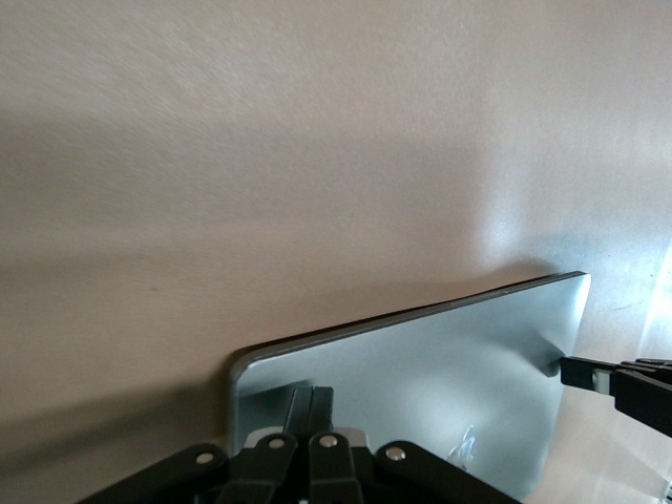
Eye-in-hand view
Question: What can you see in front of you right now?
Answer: I can see a flat silvery panel with rounded corners, a pale shiny surface, my black gripper at the bottom, and another black gripper-like part at the right.

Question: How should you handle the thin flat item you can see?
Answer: Grip it gently but securely by its edges and keep it steady, so that its smooth surface doesn't get scratched and it doesn't slip.

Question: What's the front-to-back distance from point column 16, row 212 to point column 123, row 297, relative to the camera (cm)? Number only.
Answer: 2.2

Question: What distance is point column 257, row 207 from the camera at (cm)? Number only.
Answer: 14.6

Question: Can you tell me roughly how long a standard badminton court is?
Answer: A standard badminton court is about 13.4 metres long.

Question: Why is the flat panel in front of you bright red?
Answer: It isn't red; the flat panel is a silvery grey.

